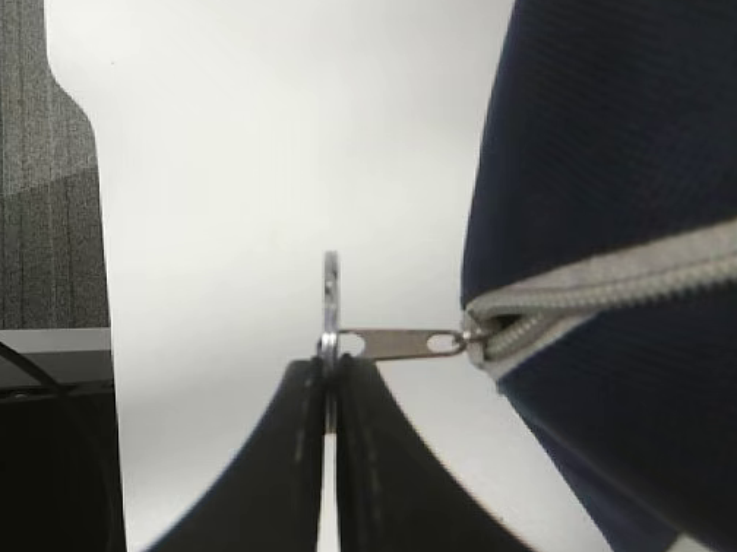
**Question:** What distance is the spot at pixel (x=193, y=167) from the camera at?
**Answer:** 13.7 inches

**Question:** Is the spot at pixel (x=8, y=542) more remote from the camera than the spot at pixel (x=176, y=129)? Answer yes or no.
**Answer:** yes

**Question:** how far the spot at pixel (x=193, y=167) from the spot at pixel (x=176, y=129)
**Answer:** 1.0 inches

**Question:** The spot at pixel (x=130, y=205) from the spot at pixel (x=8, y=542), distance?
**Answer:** 12.4 inches

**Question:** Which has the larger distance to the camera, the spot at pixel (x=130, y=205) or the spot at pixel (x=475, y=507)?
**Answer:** the spot at pixel (x=130, y=205)

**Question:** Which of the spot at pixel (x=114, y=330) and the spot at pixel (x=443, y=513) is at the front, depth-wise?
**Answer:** the spot at pixel (x=443, y=513)

